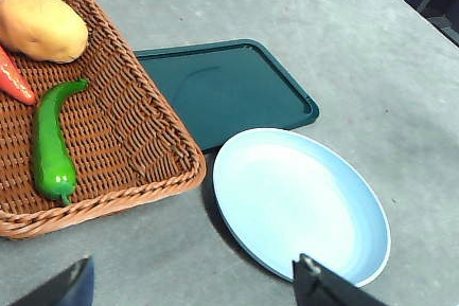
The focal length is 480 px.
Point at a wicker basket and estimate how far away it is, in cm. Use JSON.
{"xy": [137, 157], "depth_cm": 45.8}
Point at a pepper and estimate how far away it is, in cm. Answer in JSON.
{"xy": [54, 171], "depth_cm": 38.4}
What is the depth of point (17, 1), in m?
0.460
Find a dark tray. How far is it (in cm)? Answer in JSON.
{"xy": [226, 88], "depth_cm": 60.7}
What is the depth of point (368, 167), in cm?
61.3
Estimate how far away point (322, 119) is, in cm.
64.5
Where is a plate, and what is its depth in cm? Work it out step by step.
Pixel: (292, 199)
Edges: (230, 139), (370, 279)
Span in pixels = √((370 − 230)² + (279 − 139)²) = 198 px
Real span ≈ 19.8 cm
Depth = focal length × real span / span in pixels = 480 × 19.8 / 198 = 48.0 cm
